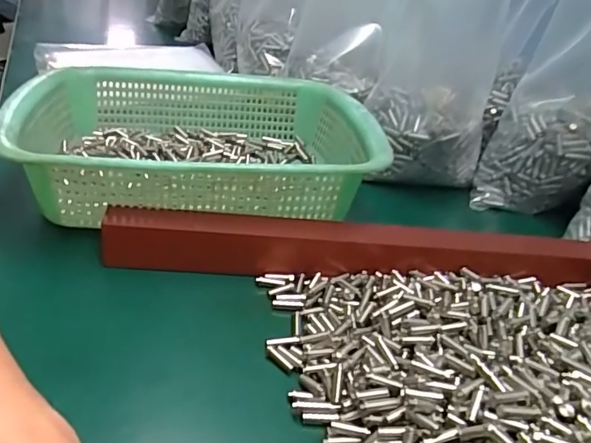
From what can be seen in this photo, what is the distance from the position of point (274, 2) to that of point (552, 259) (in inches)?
19.24

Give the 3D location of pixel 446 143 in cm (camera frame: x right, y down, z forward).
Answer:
(14.4, -7.5, 47.5)

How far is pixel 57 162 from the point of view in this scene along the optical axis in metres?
0.308

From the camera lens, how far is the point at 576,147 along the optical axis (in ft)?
1.511

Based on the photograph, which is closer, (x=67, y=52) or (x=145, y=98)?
(x=145, y=98)

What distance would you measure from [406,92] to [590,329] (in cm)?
30.0

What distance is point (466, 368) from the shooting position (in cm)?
28.0

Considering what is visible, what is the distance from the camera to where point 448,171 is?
505 millimetres

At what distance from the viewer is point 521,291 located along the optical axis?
0.353m

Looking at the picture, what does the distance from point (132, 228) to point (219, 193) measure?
0.218 ft

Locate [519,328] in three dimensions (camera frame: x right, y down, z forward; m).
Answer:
(0.141, 0.068, 0.317)

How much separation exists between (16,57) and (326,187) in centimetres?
59.7

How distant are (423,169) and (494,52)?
0.459ft

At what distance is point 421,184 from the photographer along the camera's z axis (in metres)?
0.526

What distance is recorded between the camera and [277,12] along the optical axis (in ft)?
2.173

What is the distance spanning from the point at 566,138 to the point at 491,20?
0.435ft

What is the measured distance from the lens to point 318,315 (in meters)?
0.335

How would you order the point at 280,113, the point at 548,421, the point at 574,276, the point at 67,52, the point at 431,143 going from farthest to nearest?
1. the point at 67,52
2. the point at 280,113
3. the point at 431,143
4. the point at 574,276
5. the point at 548,421

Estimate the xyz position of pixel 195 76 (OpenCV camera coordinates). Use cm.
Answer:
(-10.6, -15.3, 50.9)

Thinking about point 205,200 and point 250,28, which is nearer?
point 205,200

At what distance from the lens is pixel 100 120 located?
0.497 metres

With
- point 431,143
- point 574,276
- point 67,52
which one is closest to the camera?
point 574,276

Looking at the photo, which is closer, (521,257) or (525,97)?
(521,257)
